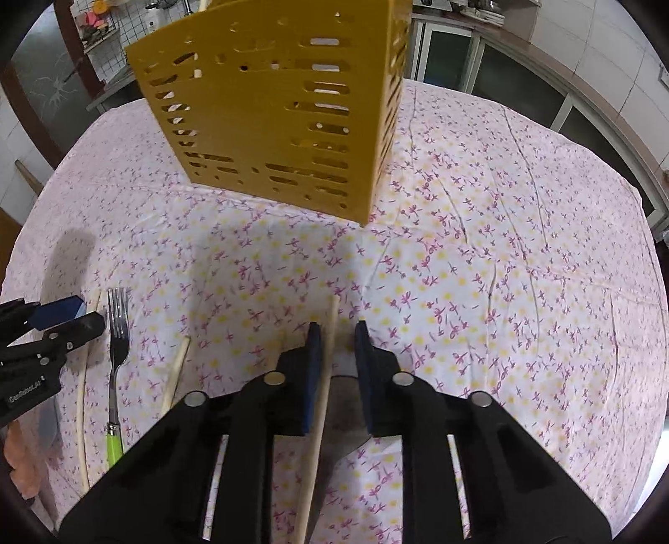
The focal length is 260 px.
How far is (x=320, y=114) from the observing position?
0.097 metres

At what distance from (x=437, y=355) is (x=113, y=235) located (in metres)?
0.258

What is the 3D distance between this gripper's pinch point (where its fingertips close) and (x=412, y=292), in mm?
48

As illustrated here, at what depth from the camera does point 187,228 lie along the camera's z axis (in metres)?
0.160

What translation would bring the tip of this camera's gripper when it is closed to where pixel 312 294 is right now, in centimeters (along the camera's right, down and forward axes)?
(-1.3, -2.1, 0.9)

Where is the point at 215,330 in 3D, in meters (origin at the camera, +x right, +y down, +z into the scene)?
(-0.066, 0.036, 0.130)

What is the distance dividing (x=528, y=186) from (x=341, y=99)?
0.183 metres

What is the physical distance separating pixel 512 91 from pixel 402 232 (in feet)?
3.813

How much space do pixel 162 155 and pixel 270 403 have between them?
24.9 cm

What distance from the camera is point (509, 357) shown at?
0.382 feet

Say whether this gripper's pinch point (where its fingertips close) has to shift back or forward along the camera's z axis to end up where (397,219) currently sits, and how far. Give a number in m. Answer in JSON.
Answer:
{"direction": "forward", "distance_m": 0.029}

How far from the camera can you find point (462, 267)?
141mm

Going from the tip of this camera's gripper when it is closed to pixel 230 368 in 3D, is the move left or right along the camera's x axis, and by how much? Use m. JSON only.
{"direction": "left", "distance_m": 0.056}

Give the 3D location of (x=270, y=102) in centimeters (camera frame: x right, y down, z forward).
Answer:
(-2.9, -7.5, 9.8)

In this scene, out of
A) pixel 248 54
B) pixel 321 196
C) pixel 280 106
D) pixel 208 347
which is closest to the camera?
pixel 248 54

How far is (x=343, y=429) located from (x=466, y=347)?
0.077 meters

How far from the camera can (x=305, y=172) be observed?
136 mm

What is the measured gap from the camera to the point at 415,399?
0.222 feet

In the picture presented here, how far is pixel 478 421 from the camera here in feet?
0.183

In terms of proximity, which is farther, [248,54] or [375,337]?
[375,337]

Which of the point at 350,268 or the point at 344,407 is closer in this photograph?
the point at 344,407

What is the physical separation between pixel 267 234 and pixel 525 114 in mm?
1184

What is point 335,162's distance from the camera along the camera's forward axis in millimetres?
122

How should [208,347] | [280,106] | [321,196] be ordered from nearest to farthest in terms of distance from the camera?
[280,106]
[208,347]
[321,196]

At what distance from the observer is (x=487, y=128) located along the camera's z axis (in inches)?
7.96

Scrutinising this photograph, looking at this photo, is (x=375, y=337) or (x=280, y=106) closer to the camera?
(x=280, y=106)

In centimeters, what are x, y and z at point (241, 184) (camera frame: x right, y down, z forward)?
(-6.4, -5.6, 16.4)
